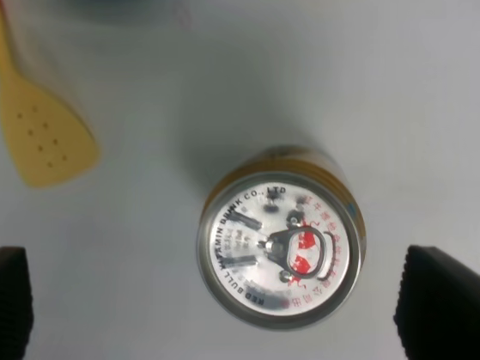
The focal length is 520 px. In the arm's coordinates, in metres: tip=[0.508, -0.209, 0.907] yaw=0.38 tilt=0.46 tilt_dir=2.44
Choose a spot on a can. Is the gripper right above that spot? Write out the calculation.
Can: pixel (282, 235)
Where the gripper would land: (252, 238)
Gap right in the image ≈ 0.011 m
Gap up in the image ≈ 0.002 m
Image right, in the arm's axes = (cos(yaw), sin(yaw)) = (cos(0.38), sin(0.38)) = (0.929, 0.371)
Image up, in the arm's axes = (-sin(yaw), cos(yaw)) = (-0.371, 0.929)
Move = gap right × image right + gap up × image up = 0.011 × (0.929, 0.371) + 0.002 × (-0.371, 0.929) = (0.009, 0.006) m
Target = tip + move = (0.508, -0.209) + (0.009, 0.006) = (0.517, -0.203) m
Distance to move = √(0.009² + 0.006²) = 0.011 m
Lined up (within 0.02 m)? 0.011 < 0.02, so yes
